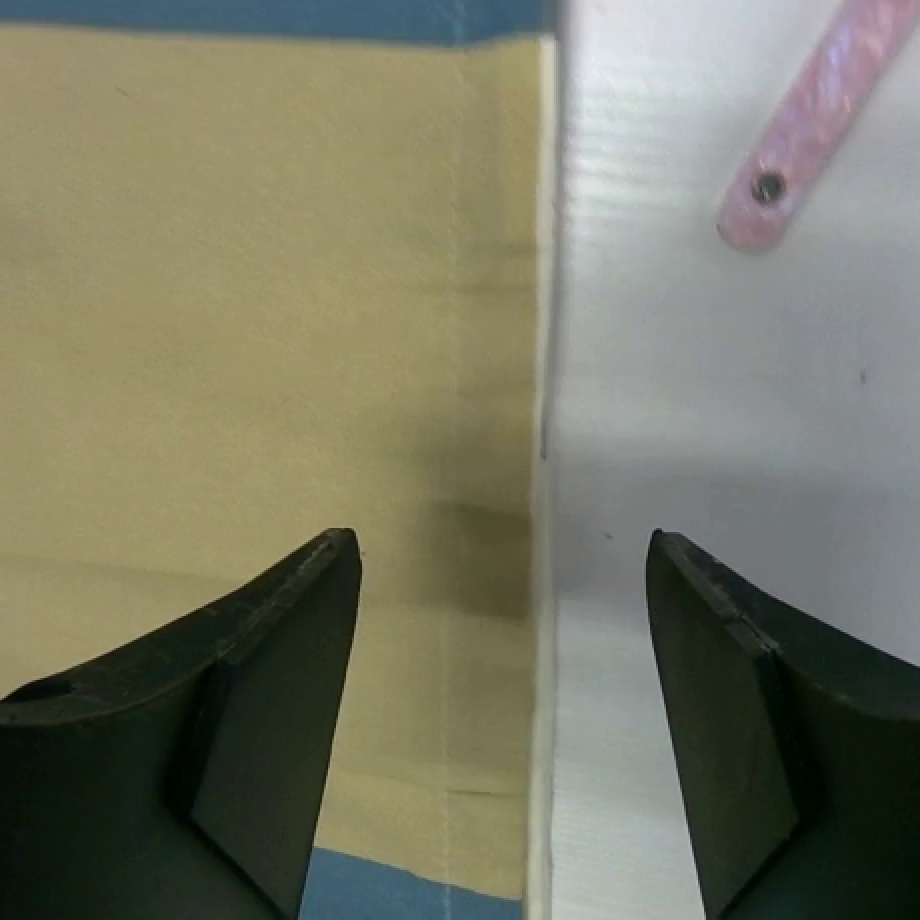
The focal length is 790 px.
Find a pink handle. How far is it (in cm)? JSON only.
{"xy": [837, 91], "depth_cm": 15.1}
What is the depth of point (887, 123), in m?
0.151
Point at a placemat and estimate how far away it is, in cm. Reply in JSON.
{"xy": [169, 301], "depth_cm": 18.0}
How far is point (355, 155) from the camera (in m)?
0.167
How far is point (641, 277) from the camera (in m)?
0.164
